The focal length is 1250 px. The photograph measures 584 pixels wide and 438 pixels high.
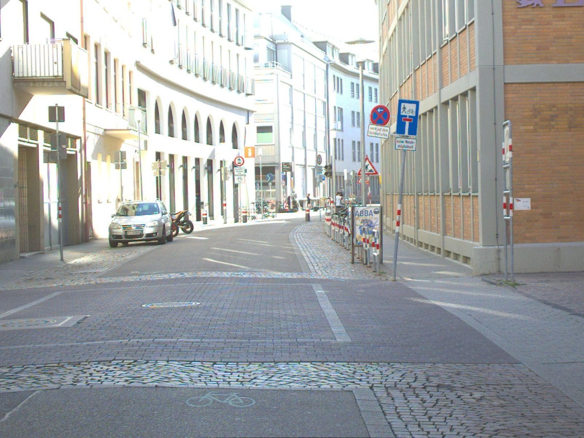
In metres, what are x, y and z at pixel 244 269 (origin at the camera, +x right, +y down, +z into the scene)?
(-0.94, 1.01, 24.92)

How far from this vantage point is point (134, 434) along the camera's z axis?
7.89 meters

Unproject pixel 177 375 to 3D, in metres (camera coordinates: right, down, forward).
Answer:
(-0.97, 1.31, 10.59)

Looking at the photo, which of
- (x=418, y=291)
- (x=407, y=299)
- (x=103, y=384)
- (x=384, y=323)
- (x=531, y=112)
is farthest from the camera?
(x=531, y=112)

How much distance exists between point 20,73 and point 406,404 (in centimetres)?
2331

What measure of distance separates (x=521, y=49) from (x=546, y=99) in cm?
100

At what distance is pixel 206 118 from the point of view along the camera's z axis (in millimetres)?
76326

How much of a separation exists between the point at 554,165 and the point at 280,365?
1252 centimetres

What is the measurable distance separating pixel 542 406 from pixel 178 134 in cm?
5931

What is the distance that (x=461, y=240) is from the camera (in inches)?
1050

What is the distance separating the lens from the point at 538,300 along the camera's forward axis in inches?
696

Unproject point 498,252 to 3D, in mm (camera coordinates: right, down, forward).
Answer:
(3686, 589, 22303)

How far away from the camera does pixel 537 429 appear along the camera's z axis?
27.2 ft

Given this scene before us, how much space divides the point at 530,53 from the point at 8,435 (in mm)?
16312

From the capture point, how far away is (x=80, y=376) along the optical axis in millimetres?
10567

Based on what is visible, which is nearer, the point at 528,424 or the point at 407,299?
the point at 528,424

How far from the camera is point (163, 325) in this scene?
47.7ft

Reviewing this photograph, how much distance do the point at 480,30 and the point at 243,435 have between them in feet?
55.8

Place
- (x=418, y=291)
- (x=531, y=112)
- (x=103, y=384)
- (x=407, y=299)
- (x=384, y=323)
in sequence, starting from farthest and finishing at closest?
1. (x=531, y=112)
2. (x=418, y=291)
3. (x=407, y=299)
4. (x=384, y=323)
5. (x=103, y=384)

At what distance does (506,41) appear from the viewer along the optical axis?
22.4m

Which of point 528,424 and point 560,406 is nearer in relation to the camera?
point 528,424

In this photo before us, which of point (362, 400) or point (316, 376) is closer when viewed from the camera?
point (362, 400)

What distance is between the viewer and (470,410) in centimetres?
904
